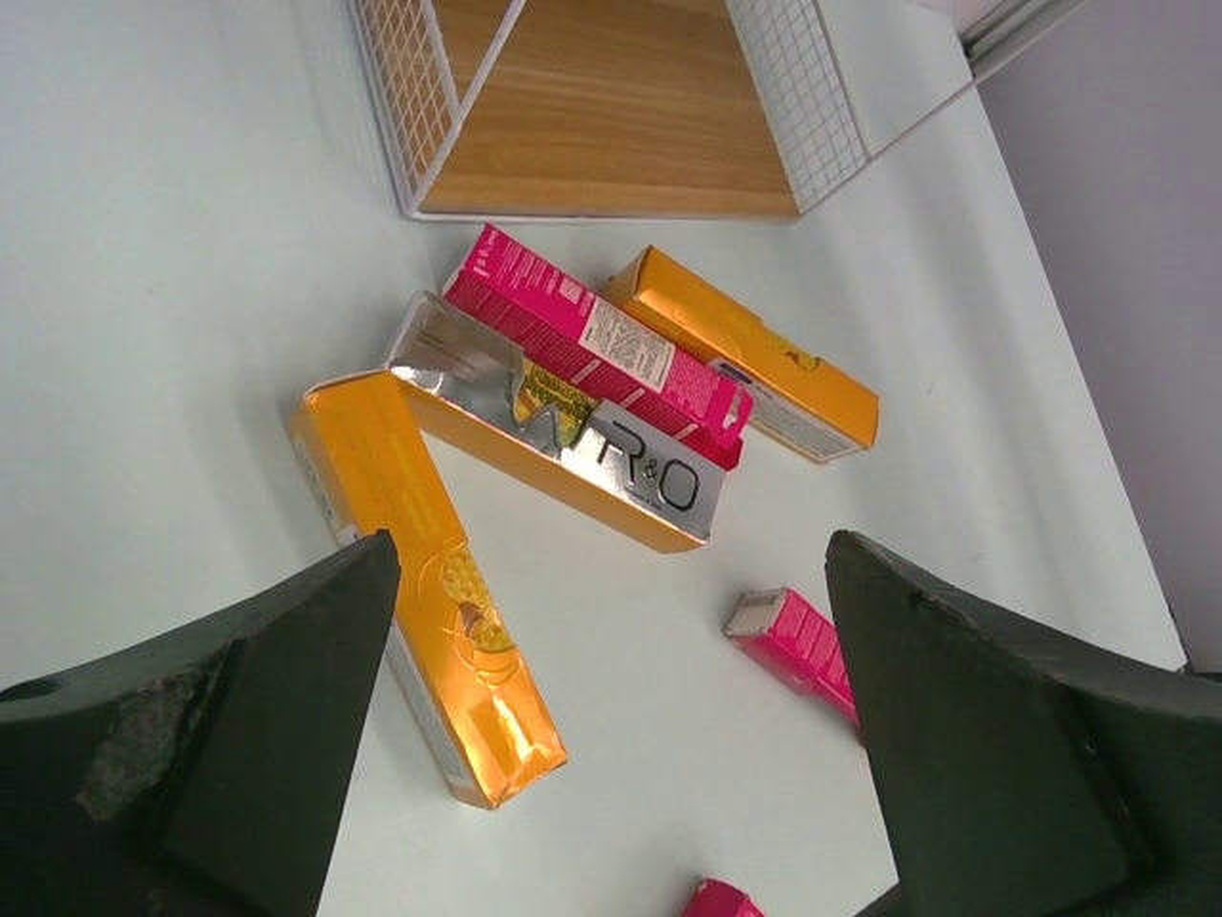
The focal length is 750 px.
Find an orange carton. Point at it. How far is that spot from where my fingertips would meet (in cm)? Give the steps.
Where the fingertips would meet: pixel (608, 553), depth: about 14.9 cm
Orange carton: pixel (455, 660), depth: about 30.3 cm
Forward = object depth - fingertip depth = 30.3 - 14.9 = 15.4 cm
Right of the fingertips: about -6.4 cm
Down from the fingertips: about 6.2 cm
Straight-line distance = sqrt(forward^2 + right^2 + down^2) = sqrt(15.4^2 + (-6.4)^2 + 6.2^2) = 17.8 cm
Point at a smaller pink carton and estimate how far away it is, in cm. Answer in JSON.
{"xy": [778, 629], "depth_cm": 40.8}
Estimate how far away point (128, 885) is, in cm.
7.3
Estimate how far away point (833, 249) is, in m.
0.577
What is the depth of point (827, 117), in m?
0.606
